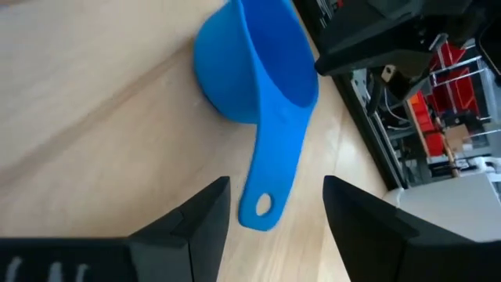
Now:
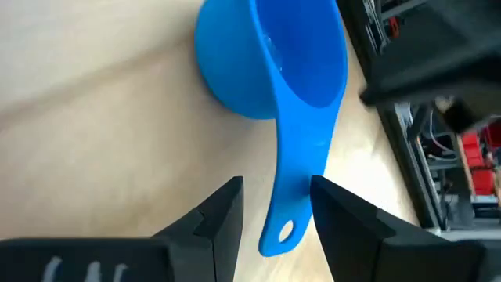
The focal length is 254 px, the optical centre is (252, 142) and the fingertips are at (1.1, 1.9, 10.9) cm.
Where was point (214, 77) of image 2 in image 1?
[210, 84]
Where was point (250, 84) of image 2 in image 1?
[241, 86]
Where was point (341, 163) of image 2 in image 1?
[315, 145]
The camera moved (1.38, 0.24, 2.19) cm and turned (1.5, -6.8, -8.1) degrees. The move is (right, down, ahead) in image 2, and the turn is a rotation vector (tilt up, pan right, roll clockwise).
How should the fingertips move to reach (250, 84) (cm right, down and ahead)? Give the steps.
Match in image 1: (241, 86)
Lens distortion: small
With the camera's turn undone = (241, 86) rotated by (-1.5, 6.8, 8.1) degrees = (279, 94)
Shift in x = 279 - 250 = 29 px
Pixels from centre = 279 - 252 = 27 px
Depth = (focal length * move right - pixels from centre * move ahead) / shift = (254 * 1.38 - 27 * 2.19) / 29 = (350.52 - 59.13) / 29 = 291.39 / 29 = 10.0 cm
Right of the camera = (x - centre x) * depth / focal length = (250 - 252) * 10.0 / 254 = -0.1 cm
Down from the camera = (y - centre y) * depth / focal length = (84 - 142) * 10.0 / 254 = -2.3 cm
From the fingertips = (right, down, depth) - fingertips = (-0.1, -2.3, 10.0) - (1.1, 1.9, 10.9) = (-1.2, -4.2, -0.9) cm
Between the fingers? no
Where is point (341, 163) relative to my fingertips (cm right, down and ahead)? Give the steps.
Match in image 1: (315, 145)
Lens distortion: small
With the camera's turn undone = (315, 145) rotated by (-1.5, 6.8, 8.1) degrees = (347, 163)
Shift in x = 347 - 341 = 6 px, too small to triangulate
Depth by eye ≈ 22.3 cm
Right of the camera = (x - centre x) * depth / focal length = (341 - 252) * 22.3 / 254 = 7.8 cm
Down from the camera = (y - centre y) * depth / focal length = (163 - 142) * 22.3 / 254 = 1.8 cm
From the fingertips = (right, down, depth) - fingertips = (7.8, 1.8, 22.3) - (1.1, 1.9, 10.9) = (6.7, -0.1, 11.4) cm
Between the fingers? no
